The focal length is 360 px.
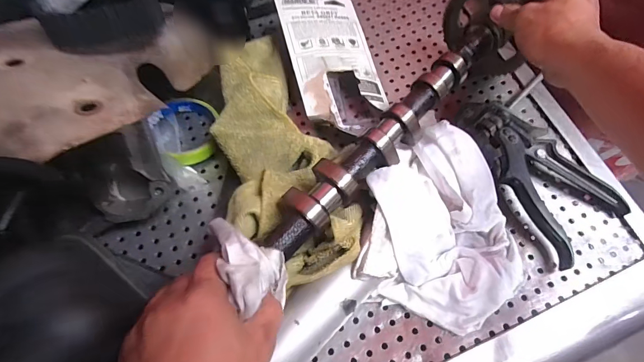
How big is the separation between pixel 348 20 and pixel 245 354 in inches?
16.51

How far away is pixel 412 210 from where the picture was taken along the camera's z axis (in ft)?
1.049

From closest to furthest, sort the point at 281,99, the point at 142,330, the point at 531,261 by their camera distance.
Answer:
the point at 142,330 < the point at 531,261 < the point at 281,99

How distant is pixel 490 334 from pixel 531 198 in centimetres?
14.6

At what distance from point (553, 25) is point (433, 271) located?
247mm

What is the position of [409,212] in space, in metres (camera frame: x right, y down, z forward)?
(0.079, 0.029, 0.320)

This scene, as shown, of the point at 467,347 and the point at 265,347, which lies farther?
the point at 467,347

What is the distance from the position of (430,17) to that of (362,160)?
0.310 m

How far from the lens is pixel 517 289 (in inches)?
13.75

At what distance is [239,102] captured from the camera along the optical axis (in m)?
0.421

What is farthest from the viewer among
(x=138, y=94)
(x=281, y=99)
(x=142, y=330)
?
(x=281, y=99)

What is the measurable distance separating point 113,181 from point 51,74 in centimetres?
14.5

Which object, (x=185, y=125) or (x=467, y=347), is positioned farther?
(x=185, y=125)

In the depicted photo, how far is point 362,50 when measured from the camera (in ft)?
1.542

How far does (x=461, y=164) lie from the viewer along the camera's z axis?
344mm

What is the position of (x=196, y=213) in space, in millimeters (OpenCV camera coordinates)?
(-140, 37, 427)

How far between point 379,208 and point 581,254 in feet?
0.781

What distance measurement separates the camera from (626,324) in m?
0.345

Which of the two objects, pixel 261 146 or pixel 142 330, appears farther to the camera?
pixel 261 146

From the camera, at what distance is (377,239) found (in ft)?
1.026

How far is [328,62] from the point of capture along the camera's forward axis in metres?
0.452

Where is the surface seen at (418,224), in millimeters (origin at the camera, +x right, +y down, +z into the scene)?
(89, 39, 323)

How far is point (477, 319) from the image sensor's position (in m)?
0.338
